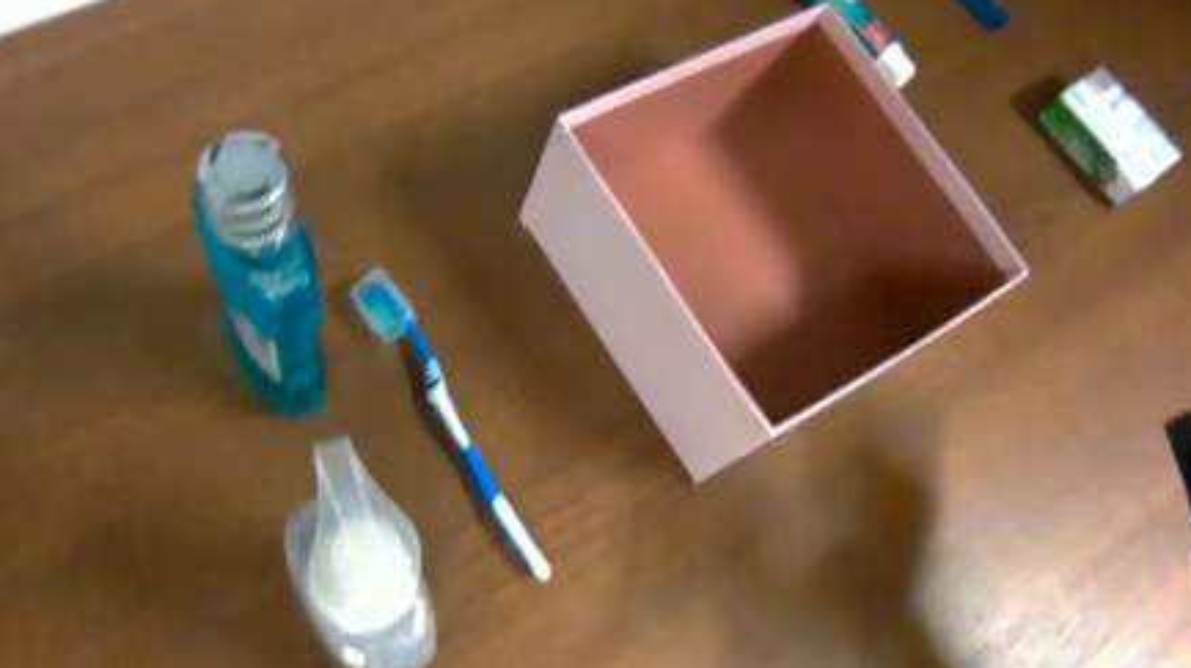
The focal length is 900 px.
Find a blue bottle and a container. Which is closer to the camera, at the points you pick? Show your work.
Blue bottle: at (254, 232), depth ≈ 32.4 cm
Container: at (766, 232), depth ≈ 56.3 cm
Comparison: 32.4 < 56.3
Answer: blue bottle
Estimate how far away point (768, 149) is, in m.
0.579
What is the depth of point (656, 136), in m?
0.528
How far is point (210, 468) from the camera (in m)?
0.455
